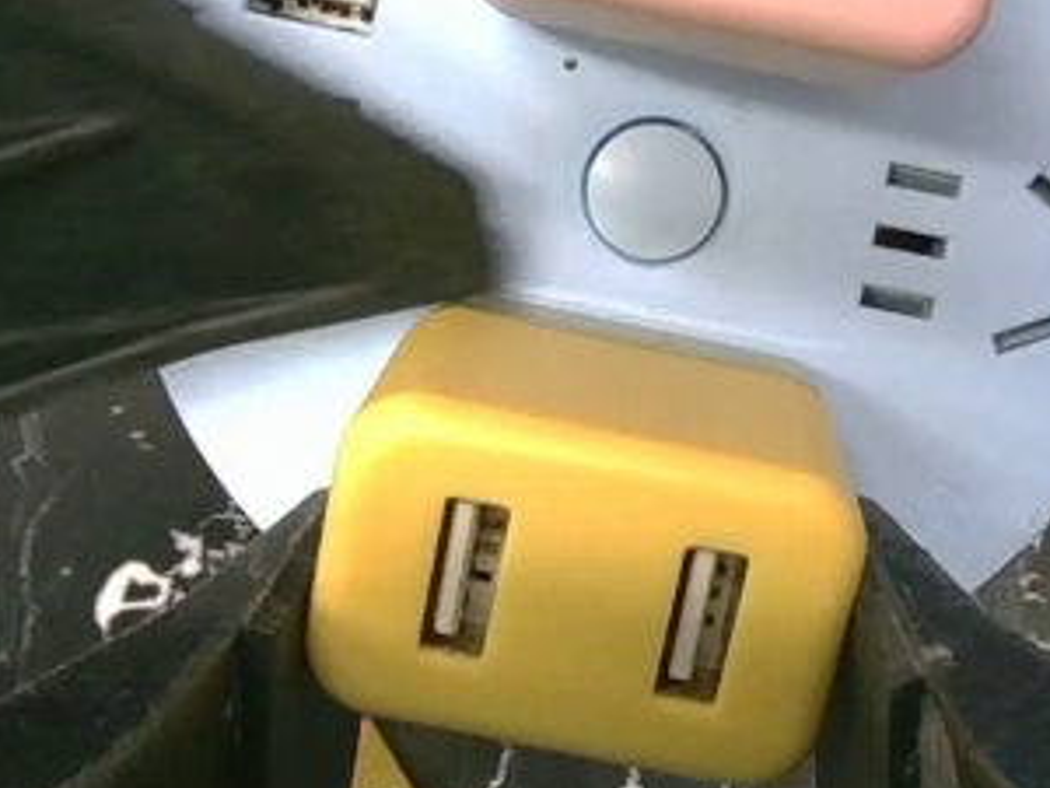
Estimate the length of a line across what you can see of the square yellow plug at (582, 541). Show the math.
Physical size ~ 4.0 cm
Opposite edges: (332, 492), (851, 595)
Apparent size = sqrt((851 - 332)**2 + (595 - 492)**2) = 529 px
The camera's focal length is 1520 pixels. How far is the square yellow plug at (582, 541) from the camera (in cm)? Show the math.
Depth = focal length * physical size / apparent size = 1520 * 4.0 / 529 = 11.5 cm
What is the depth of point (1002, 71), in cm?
14.6
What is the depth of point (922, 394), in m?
0.153
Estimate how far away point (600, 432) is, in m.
0.115
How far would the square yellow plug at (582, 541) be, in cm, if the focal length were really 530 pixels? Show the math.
Depth = focal length * physical size / apparent size = 530 * 4.0 / 529 = 4.0 cm
